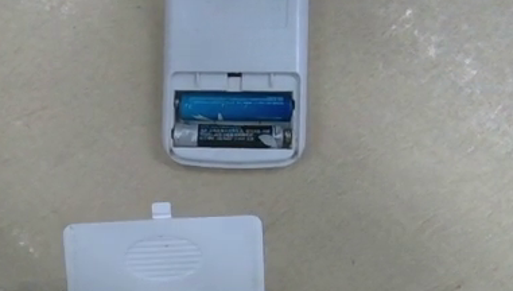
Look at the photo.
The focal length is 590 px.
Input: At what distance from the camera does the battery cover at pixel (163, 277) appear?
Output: The z-distance from the camera to the battery cover at pixel (163, 277) is 13.8 cm.
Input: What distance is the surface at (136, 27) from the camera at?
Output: The surface at (136, 27) is at a depth of 24.0 cm.
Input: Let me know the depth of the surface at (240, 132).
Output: In this image, the depth of the surface at (240, 132) is roughly 22.4 cm.
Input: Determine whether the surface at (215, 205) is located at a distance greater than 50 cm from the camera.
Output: no
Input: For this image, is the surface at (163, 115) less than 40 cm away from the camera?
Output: yes
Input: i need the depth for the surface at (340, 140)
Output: Looking through the camera, the surface at (340, 140) is about 23.9 cm away.
